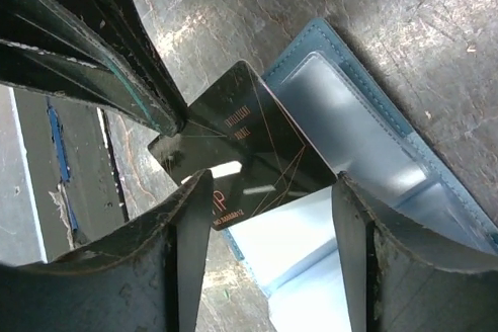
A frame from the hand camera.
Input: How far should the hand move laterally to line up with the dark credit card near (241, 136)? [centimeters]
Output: left by 1 centimeter
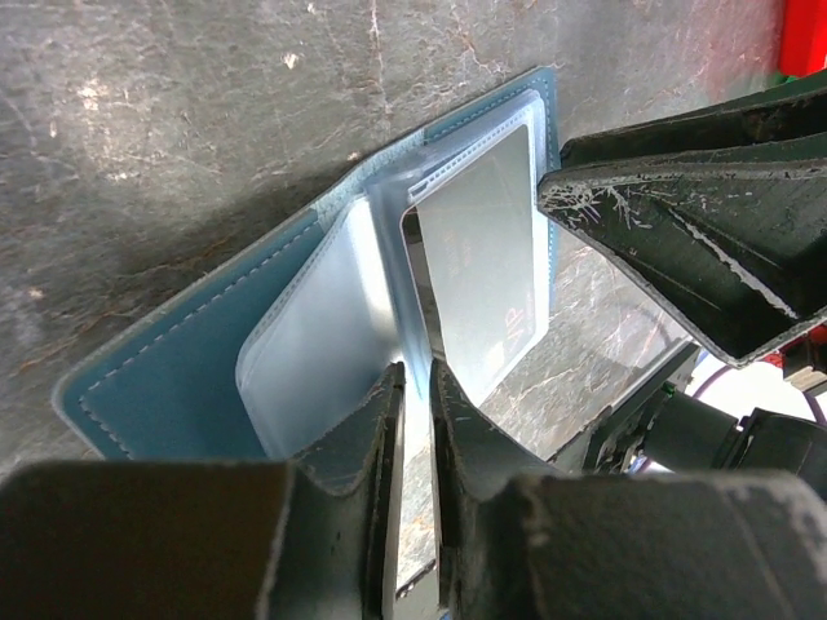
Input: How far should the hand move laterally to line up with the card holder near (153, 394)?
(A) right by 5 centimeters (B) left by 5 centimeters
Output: (B) left by 5 centimeters
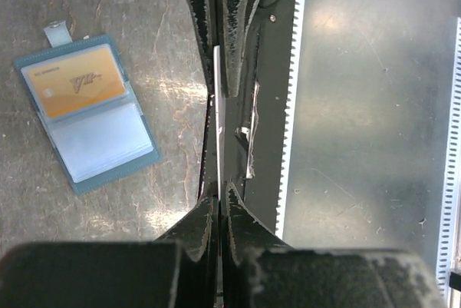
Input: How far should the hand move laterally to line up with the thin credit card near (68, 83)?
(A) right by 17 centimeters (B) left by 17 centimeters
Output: (B) left by 17 centimeters
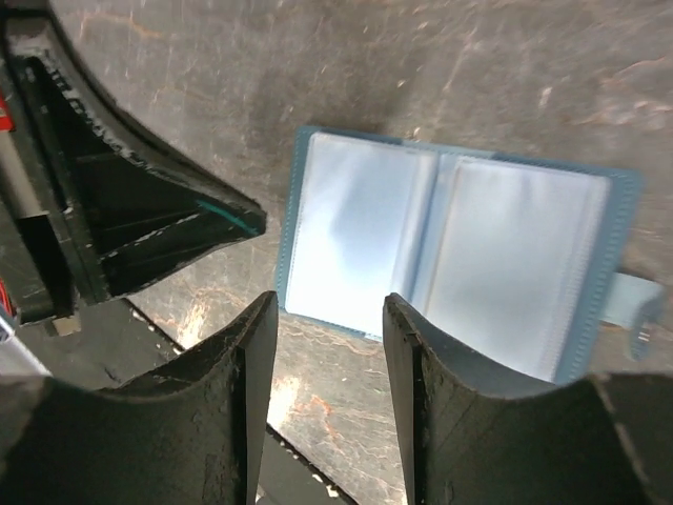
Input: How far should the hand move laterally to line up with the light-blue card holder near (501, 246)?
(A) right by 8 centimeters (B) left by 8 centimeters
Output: (A) right by 8 centimeters
